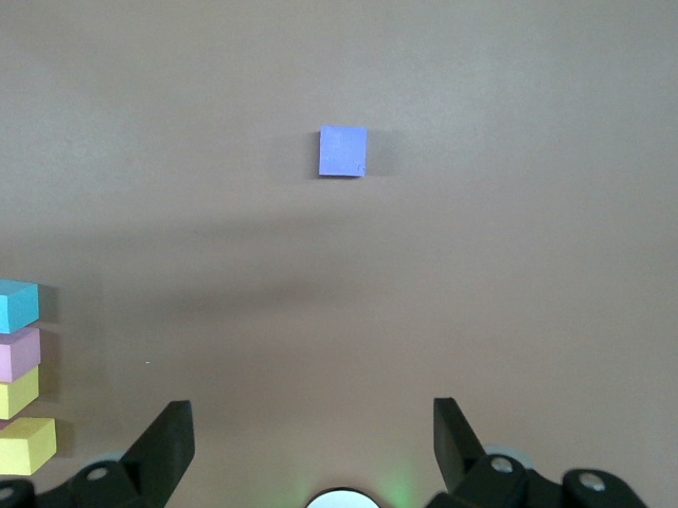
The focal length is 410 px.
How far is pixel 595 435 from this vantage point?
26.74 inches

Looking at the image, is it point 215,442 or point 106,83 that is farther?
point 215,442

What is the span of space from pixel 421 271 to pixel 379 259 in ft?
0.214

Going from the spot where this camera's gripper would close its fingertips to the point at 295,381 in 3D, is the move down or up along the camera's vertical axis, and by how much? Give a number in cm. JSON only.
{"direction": "down", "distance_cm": 14.6}

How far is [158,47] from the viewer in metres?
0.556

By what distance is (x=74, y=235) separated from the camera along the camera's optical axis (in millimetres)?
619

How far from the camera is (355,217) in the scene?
606 millimetres

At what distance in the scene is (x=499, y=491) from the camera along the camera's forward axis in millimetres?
95

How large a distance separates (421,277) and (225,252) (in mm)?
300

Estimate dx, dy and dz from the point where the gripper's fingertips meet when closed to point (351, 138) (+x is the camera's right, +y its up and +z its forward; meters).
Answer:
(0.023, 0.210, 0.361)

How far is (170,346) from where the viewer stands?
66.0 cm

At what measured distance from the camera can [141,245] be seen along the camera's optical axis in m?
0.621

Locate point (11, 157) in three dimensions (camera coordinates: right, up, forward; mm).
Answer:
(-483, 144, 593)

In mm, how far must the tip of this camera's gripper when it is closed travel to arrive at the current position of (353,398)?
541

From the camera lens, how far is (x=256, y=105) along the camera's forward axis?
0.571 meters

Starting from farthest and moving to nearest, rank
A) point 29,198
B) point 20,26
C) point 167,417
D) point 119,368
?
point 119,368, point 29,198, point 20,26, point 167,417

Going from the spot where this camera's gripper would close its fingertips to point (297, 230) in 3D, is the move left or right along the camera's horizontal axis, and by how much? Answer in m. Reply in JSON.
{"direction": "left", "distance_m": 0.055}

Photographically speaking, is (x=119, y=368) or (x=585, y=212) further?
(x=119, y=368)

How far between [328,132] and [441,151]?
168 millimetres

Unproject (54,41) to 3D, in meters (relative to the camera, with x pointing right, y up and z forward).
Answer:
(-0.393, 0.293, 0.557)

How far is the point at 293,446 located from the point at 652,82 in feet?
2.521

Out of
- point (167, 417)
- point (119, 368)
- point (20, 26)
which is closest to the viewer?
point (167, 417)

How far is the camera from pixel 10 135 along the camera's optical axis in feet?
1.923

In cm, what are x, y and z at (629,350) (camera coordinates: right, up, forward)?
(45.7, -15.1, 64.4)

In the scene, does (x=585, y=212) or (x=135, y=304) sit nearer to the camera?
(x=585, y=212)

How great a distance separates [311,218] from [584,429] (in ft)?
1.870

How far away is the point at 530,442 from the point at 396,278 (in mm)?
371
